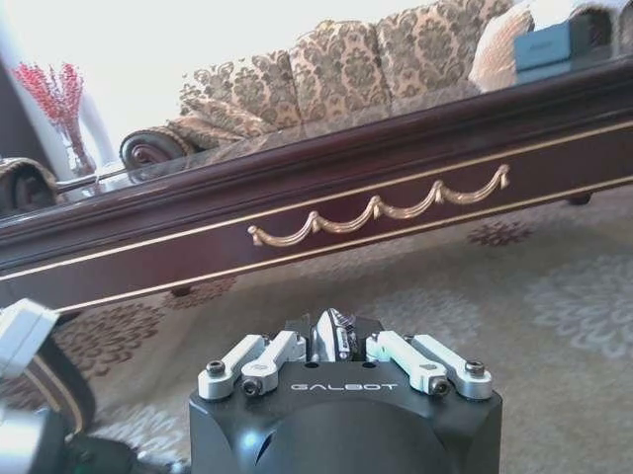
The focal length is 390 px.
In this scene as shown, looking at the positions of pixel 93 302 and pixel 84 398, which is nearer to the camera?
pixel 93 302

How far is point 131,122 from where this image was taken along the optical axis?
272.4cm

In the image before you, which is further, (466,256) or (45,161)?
(45,161)

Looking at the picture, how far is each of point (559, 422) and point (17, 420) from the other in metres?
0.711

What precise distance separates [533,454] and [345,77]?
212.8 centimetres

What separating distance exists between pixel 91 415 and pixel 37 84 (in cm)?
242.2

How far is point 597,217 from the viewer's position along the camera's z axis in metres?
1.243

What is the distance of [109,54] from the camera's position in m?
2.577

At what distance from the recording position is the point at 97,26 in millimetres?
2518

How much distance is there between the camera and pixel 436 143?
24.85 inches

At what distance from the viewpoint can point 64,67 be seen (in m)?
2.560

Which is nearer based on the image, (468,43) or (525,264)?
(525,264)

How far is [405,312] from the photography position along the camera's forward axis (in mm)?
1018

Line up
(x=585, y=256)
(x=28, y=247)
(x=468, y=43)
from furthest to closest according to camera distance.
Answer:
(x=468, y=43) > (x=585, y=256) > (x=28, y=247)

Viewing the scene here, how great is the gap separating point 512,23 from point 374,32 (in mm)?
750

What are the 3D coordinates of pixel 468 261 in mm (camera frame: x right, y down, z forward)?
(484, 67, 1196)

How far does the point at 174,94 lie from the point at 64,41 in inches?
36.81

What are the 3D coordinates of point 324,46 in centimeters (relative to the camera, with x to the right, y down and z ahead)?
(7.5, -113.4, 226.0)

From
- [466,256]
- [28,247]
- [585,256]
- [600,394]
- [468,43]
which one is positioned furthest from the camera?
[468,43]

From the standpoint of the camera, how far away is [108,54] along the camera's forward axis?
2578mm

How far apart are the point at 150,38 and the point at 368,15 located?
142.8 centimetres

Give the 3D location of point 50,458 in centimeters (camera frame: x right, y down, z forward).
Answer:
(-15.0, 12.7, 22.1)

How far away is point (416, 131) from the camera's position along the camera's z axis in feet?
2.001
